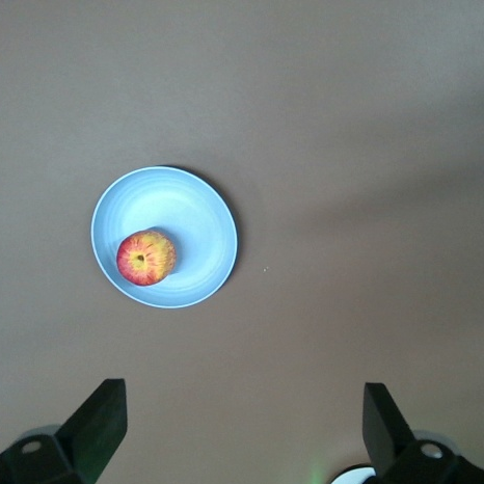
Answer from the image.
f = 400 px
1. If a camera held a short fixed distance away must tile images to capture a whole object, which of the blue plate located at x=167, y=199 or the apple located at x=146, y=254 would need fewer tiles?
the apple
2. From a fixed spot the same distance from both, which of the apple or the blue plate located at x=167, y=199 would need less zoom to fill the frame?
the blue plate
